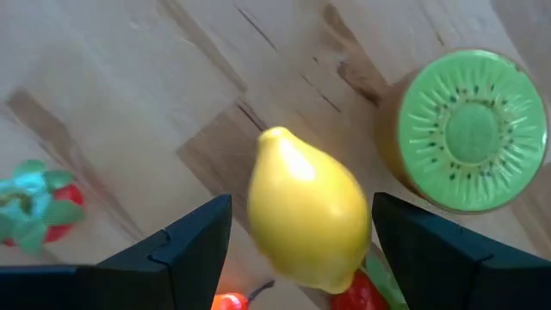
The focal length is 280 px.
**Question:** How much distance separates the camera from the halved green kiwi? Use a full sentence.
**Answer:** The range from the camera to the halved green kiwi is 80 mm.

**Question:** need width of the glossy yellow toy lemon
Use a full sentence.
**Answer:** Edge to edge, the glossy yellow toy lemon spans 44 mm.

**Question:** At what distance from the camera does the glossy yellow toy lemon appear? Use a full sentence.
**Answer:** The glossy yellow toy lemon has a depth from the camera of 82 mm.

